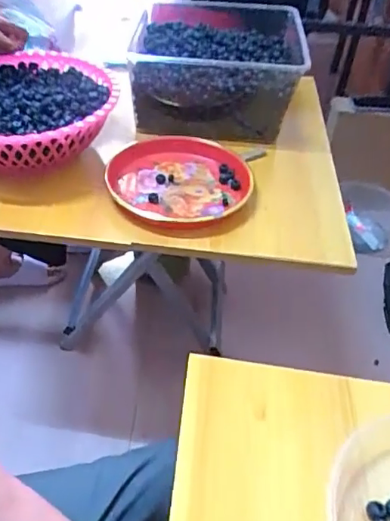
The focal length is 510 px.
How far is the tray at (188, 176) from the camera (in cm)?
78.5
